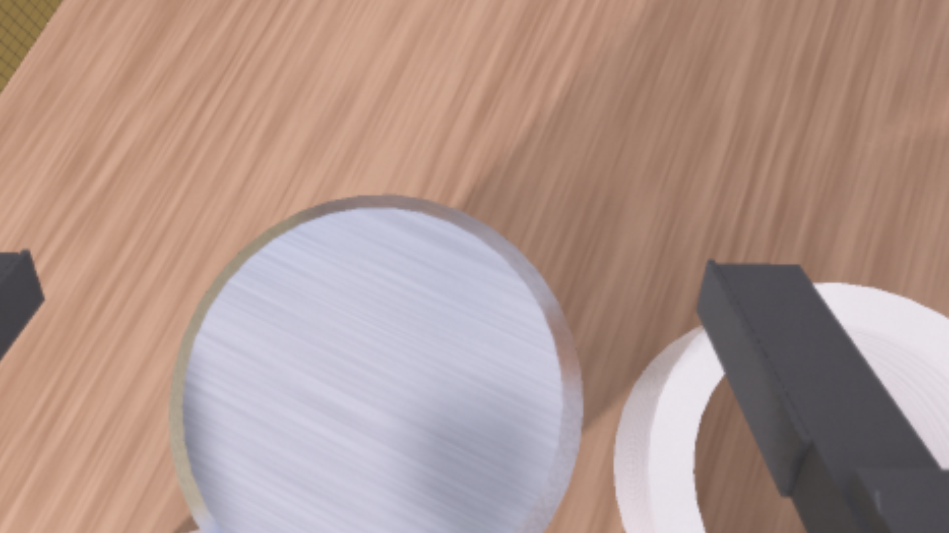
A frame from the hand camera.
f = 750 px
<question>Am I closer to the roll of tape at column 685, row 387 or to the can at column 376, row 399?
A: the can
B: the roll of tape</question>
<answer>A</answer>
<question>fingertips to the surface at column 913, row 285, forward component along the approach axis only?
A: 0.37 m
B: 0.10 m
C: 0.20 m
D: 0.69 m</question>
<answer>B</answer>
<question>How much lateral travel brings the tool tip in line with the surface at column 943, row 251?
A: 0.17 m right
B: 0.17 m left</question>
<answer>A</answer>
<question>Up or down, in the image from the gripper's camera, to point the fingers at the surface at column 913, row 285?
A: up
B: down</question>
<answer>B</answer>
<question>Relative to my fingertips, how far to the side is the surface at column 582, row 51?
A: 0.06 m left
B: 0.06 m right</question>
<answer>B</answer>
